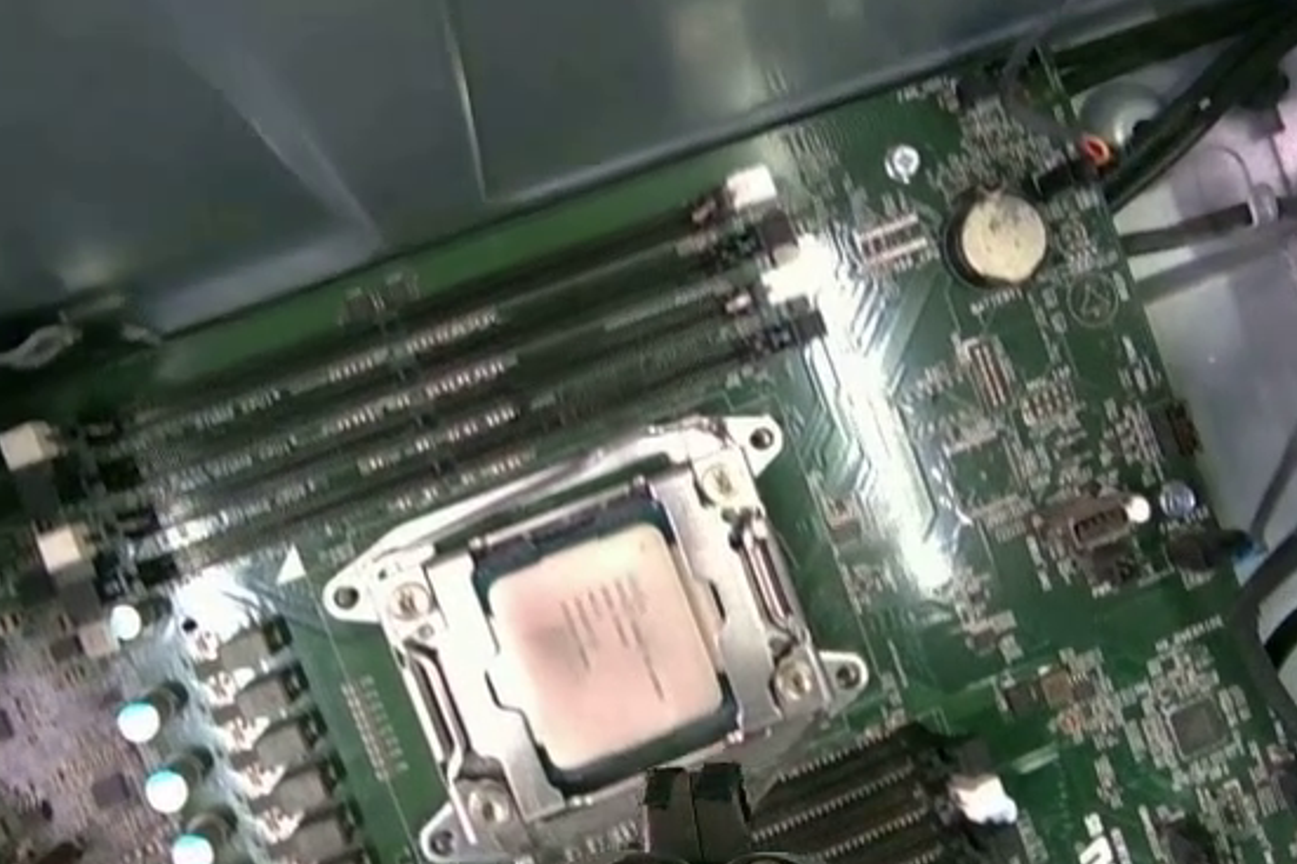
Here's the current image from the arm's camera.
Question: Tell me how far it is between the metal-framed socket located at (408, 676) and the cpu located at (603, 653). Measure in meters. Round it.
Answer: About 0.04 meters.

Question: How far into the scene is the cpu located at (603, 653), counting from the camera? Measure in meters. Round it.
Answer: The camera is 0.19 meters from the cpu located at (603, 653).

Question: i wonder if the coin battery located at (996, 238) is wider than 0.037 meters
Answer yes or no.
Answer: no

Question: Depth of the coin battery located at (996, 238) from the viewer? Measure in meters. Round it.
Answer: Around 0.21 meters.

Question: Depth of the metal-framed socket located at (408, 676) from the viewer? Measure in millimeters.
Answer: The metal-framed socket located at (408, 676) sits about 192 millimeters away.

